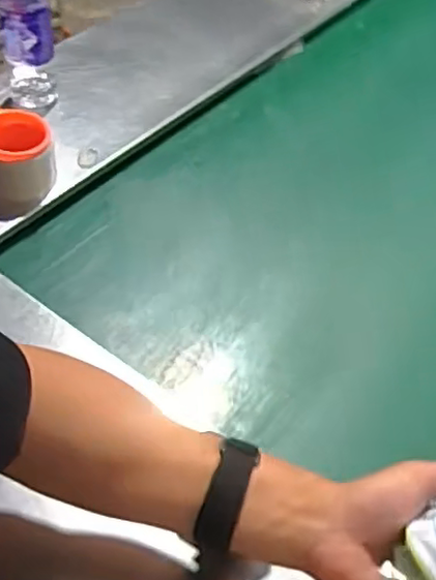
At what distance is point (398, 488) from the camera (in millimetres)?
443

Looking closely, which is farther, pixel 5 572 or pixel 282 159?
pixel 282 159

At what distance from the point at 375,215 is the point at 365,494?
520 mm

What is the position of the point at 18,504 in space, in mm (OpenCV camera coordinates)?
(-163, 175, 534)

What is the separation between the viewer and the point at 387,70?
1.064m

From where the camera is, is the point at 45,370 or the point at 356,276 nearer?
the point at 45,370

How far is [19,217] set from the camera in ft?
2.507

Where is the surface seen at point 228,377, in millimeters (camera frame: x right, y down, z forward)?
(10, 88, 676)

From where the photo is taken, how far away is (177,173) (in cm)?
88.3

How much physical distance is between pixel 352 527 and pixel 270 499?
5.4 centimetres

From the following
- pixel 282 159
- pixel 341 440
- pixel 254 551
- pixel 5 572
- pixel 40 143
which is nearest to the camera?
pixel 254 551

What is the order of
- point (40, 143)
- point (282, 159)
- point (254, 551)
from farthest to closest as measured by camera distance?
1. point (282, 159)
2. point (40, 143)
3. point (254, 551)

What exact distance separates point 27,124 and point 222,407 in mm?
396

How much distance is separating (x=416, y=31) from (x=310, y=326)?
61.4 centimetres

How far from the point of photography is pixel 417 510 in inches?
17.29

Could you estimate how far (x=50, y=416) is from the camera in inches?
17.22

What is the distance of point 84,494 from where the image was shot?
44.9cm

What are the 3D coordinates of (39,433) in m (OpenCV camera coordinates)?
(-0.117, 0.094, 0.432)

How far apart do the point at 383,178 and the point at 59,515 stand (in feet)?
2.060

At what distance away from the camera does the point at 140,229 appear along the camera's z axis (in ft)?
2.657

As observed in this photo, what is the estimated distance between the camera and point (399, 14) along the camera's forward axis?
3.839ft

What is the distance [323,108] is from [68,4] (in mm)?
1843

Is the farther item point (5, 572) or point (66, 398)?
point (5, 572)
